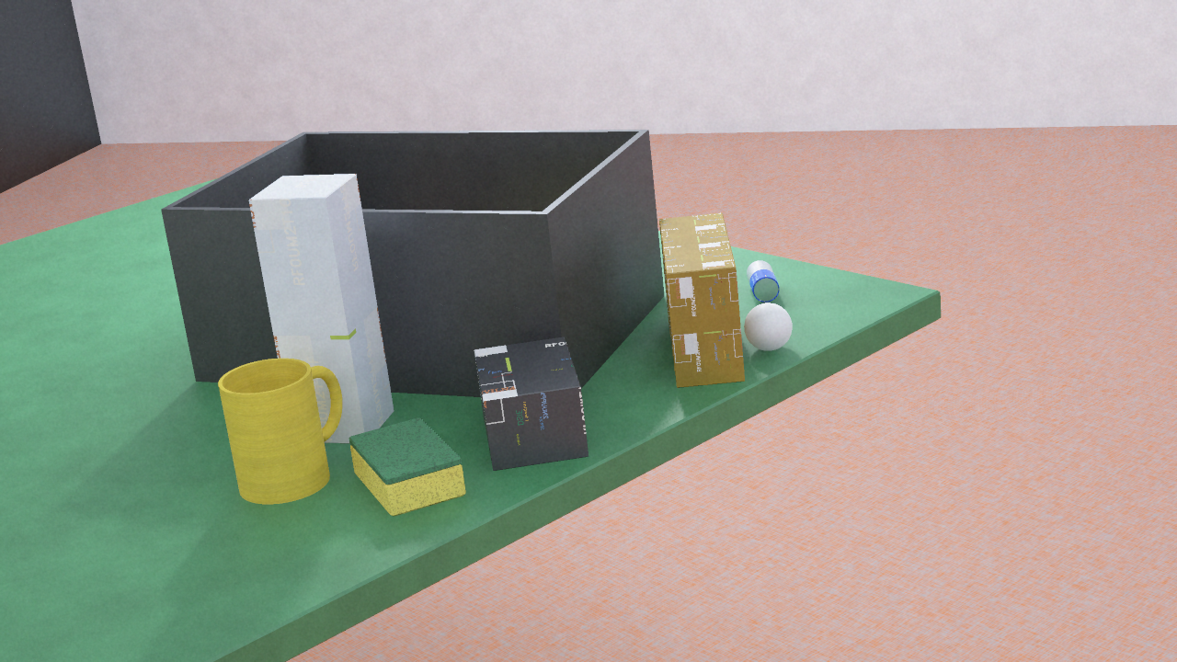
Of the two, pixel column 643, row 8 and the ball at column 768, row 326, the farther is pixel column 643, row 8.
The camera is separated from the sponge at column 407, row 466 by 1.31 metres.
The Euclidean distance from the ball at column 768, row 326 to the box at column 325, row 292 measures 0.39 metres.
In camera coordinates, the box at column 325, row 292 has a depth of 1.39 metres.
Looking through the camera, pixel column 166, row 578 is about 1.25 metres away.
